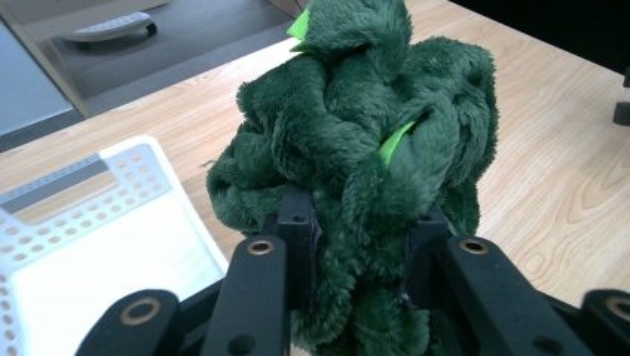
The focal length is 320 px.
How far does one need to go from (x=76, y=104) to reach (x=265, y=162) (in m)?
1.438

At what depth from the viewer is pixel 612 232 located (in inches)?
12.04

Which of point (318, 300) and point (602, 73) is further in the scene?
point (602, 73)

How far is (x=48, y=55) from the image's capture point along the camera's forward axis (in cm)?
113.2

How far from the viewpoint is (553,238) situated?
0.304m

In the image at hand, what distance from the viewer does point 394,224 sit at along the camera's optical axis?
0.253ft

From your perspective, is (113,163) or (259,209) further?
(113,163)

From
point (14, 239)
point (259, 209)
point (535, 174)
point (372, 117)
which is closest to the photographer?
point (372, 117)

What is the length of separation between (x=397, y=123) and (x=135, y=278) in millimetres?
297

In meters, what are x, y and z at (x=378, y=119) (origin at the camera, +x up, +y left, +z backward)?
(0.014, -0.015, -0.075)

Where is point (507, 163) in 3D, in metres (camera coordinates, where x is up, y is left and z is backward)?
(0.016, -0.216, -0.361)

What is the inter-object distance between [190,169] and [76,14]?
1104 millimetres

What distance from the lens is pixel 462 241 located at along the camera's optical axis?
0.072 m

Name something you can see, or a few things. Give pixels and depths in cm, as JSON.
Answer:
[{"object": "white perforated basket", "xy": [89, 223], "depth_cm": 31.0}, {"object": "plush toy", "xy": [357, 149], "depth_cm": 7.3}]

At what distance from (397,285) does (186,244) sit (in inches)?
10.66

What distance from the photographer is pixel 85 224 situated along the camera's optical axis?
1.011ft

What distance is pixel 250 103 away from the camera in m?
0.103

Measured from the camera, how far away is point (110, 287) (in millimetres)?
284
